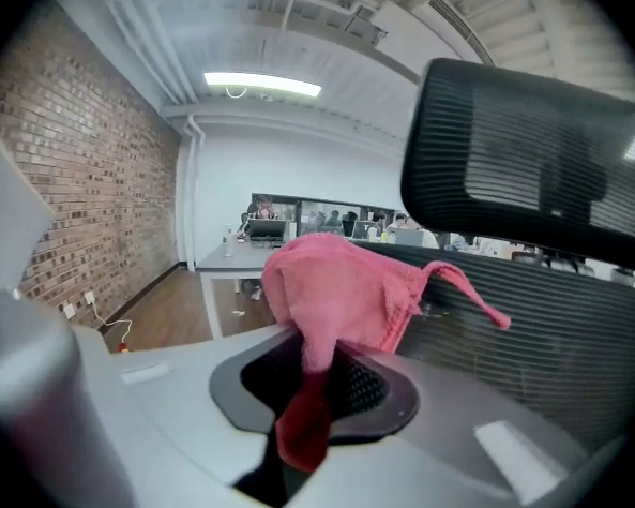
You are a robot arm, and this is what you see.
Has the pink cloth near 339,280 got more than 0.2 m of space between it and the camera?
no
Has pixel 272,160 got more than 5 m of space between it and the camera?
no
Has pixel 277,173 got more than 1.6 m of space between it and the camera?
yes
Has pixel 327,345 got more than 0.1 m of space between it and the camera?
no
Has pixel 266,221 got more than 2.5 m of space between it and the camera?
no
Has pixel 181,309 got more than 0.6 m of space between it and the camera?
yes
